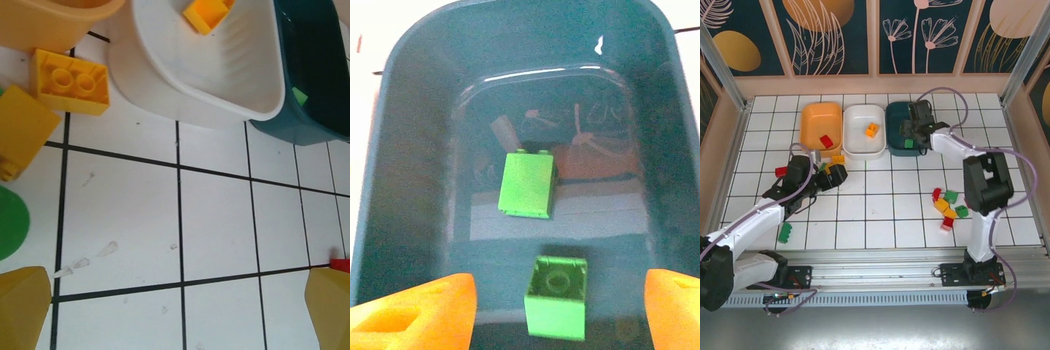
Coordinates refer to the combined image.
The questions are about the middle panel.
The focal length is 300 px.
- What forward distance along the gripper's axis separates the fingertips from the dark teal tray at (393,181) (m)? Answer in JSON.
- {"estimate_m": 0.079}
- Is the dark teal tray at (393,181) leftward or rightward of the gripper? Answer in JSON.
- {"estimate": "left"}
